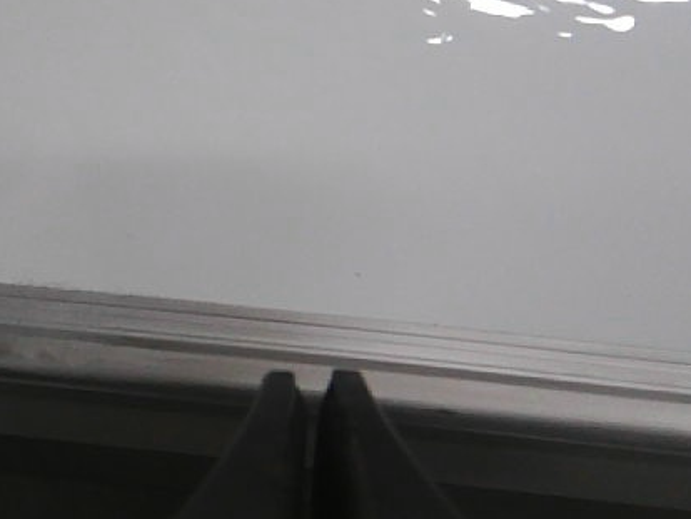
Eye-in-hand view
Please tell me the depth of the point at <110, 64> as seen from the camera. 19.8 cm
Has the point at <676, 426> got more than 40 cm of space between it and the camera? No
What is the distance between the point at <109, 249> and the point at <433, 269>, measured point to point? 7.7 cm
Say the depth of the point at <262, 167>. 19.6 cm
